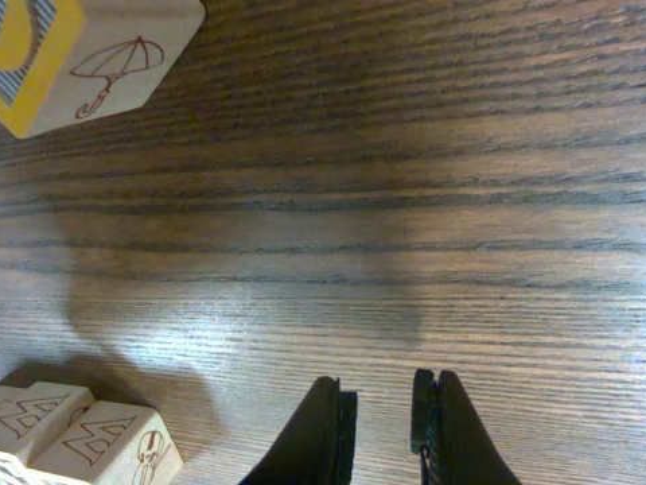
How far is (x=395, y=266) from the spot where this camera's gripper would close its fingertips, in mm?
31

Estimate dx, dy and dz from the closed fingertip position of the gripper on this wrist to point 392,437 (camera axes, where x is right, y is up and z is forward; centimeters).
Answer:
(1.3, -2.3, 3.2)

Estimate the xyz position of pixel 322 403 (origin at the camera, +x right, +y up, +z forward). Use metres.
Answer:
(0.000, -0.028, 0.076)

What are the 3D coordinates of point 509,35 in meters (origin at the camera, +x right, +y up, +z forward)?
(0.032, 0.036, 0.072)

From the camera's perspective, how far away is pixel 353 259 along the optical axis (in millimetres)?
104

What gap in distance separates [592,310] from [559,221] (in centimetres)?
2.2

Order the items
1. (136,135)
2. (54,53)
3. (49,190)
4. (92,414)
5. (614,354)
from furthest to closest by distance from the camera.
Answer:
(92,414) > (49,190) > (136,135) > (614,354) > (54,53)

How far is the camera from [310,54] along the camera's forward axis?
0.285ft

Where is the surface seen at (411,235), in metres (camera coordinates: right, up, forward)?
(0.020, 0.002, 0.096)

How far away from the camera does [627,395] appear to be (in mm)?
93

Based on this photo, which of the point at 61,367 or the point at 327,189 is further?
the point at 61,367

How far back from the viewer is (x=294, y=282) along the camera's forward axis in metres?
0.114

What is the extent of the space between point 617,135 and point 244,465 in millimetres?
156

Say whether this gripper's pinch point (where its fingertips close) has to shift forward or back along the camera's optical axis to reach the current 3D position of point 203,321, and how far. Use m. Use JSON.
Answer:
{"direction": "forward", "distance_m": 0.039}

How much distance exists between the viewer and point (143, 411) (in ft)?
0.542

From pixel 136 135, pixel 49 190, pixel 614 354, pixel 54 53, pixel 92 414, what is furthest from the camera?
pixel 92 414

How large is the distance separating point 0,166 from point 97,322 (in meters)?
0.056

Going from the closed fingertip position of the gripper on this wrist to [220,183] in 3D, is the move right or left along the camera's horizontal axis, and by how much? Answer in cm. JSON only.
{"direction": "left", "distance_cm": 3.2}

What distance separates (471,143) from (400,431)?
8.5cm

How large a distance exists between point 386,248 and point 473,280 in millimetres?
21

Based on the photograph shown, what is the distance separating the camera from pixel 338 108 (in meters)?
0.090

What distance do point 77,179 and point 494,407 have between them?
12.8cm

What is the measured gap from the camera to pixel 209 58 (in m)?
0.095

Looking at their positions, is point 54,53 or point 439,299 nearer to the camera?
point 54,53

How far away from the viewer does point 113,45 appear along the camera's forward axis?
0.076 metres

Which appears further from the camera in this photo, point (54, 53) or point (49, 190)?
point (49, 190)

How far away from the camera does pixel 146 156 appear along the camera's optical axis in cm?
11.4
